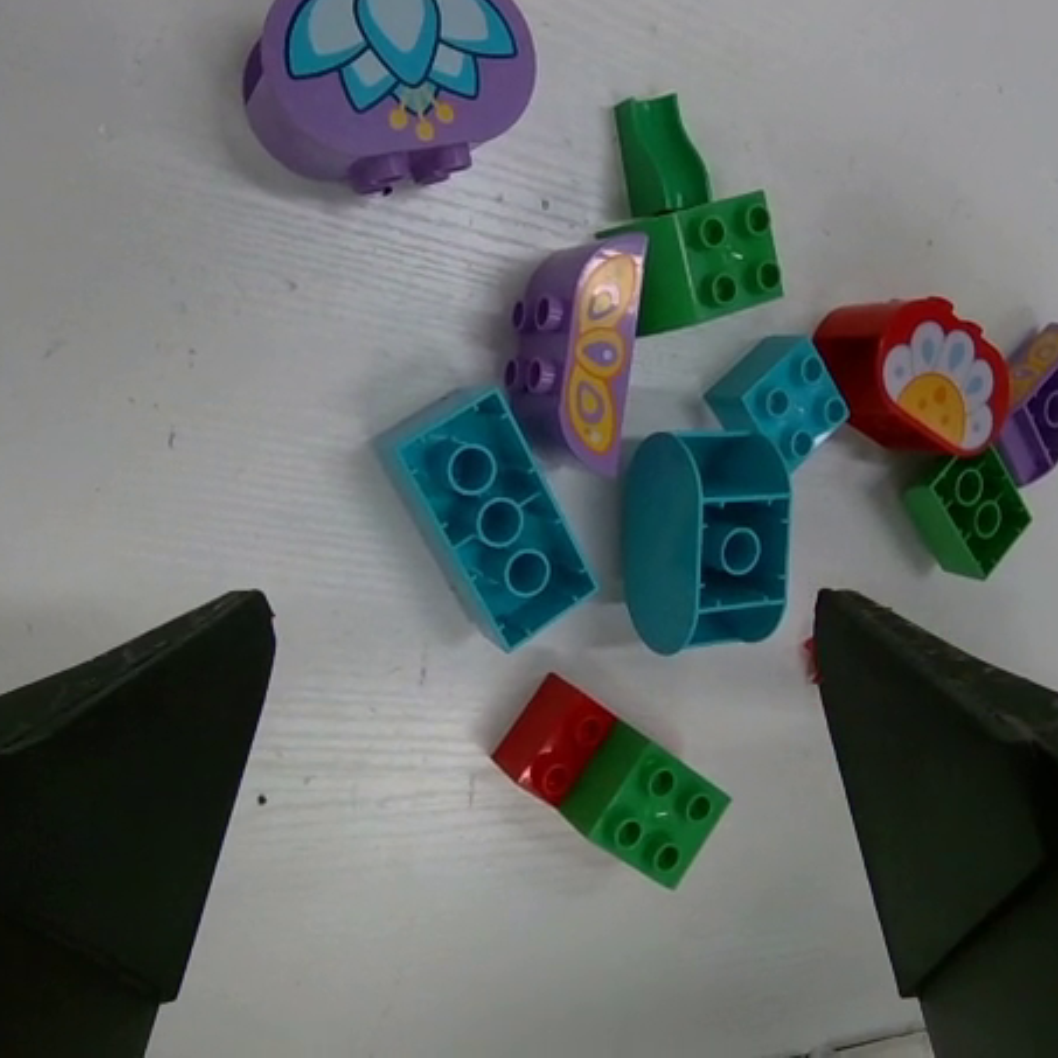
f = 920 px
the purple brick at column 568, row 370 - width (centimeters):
3
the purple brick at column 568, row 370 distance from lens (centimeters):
23
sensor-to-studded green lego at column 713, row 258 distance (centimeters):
26
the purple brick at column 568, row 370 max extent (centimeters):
5
